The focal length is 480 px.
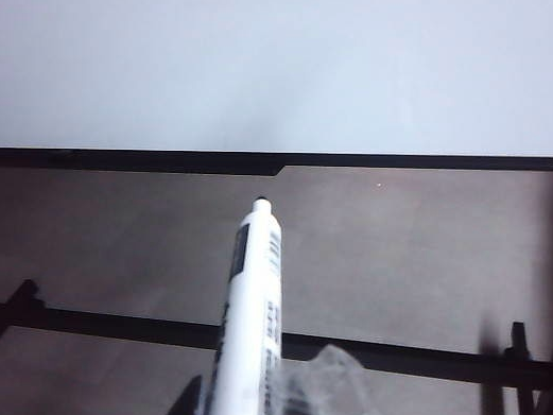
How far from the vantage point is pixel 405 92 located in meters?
0.457

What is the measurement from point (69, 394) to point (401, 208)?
1.030 m

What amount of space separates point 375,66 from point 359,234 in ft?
3.254

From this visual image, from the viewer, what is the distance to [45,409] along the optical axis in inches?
46.87

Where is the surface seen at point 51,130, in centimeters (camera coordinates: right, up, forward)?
(-28.0, 9.7, 61.3)

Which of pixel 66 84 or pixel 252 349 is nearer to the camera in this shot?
pixel 252 349

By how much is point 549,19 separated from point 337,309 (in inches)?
36.35

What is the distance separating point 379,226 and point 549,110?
99.9 centimetres

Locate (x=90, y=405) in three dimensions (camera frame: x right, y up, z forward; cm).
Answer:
(-44.0, -47.1, 117.7)

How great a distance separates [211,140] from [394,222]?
0.974 metres

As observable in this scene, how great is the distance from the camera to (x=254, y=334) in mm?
110

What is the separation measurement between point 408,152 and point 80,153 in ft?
1.334

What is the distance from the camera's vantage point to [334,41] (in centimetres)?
44.4

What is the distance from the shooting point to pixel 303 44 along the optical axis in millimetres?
453

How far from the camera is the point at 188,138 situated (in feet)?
1.849

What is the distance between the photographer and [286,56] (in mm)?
467

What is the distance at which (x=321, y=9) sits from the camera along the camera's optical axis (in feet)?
1.406

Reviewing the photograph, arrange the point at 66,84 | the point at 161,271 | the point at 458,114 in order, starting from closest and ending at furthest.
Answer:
1. the point at 458,114
2. the point at 66,84
3. the point at 161,271

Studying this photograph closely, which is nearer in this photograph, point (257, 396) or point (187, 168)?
point (257, 396)

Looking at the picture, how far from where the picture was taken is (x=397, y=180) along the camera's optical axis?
1566 millimetres

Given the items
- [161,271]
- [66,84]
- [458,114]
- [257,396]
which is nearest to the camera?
[257,396]

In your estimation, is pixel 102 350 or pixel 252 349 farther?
pixel 102 350

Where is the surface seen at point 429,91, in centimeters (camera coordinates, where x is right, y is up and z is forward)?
(14.4, 10.9, 45.0)
